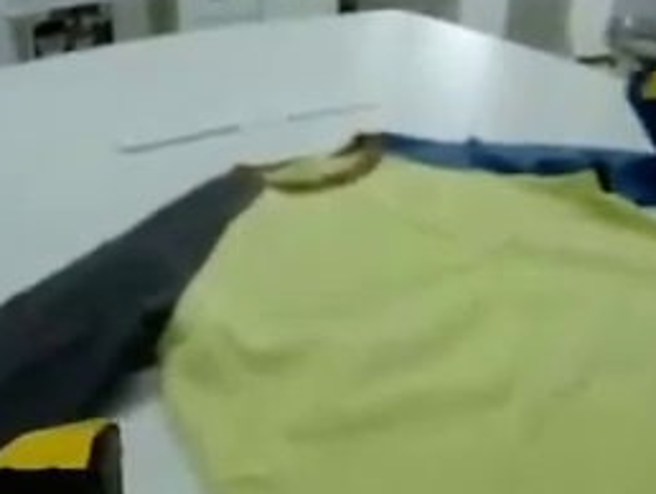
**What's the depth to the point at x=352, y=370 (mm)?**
254 mm

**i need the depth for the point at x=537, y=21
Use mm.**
3647 mm

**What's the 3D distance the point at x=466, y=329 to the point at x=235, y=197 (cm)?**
20.6 cm

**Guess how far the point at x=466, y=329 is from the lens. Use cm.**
27.6 cm

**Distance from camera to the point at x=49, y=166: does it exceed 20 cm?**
yes

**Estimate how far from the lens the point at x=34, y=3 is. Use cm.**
198.0 cm

